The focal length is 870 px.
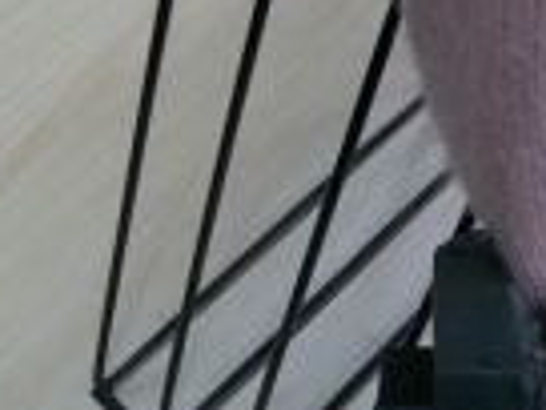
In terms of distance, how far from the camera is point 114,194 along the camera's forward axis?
1.175ft

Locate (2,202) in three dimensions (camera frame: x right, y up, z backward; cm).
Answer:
(-10.1, 0.0, -36.3)

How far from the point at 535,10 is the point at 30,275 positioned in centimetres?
29.3

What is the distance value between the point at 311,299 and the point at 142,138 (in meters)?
0.103

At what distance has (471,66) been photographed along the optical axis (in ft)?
0.272

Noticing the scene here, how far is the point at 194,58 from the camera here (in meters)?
0.390

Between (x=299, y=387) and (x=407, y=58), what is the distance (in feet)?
0.509

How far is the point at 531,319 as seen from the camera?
96mm

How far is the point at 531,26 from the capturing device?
7.7cm

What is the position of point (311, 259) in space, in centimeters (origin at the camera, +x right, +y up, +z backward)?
(1.0, -1.3, -21.2)

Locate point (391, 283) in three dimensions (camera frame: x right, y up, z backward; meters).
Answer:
(0.044, -0.029, -0.320)

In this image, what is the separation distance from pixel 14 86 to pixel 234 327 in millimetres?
149

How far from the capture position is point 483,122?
86 mm

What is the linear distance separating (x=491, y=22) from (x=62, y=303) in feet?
0.914

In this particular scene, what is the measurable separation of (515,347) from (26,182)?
30.9 cm

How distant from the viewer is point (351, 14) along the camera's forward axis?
1.291 feet

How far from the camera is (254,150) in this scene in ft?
1.185

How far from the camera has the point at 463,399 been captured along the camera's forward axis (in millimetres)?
78
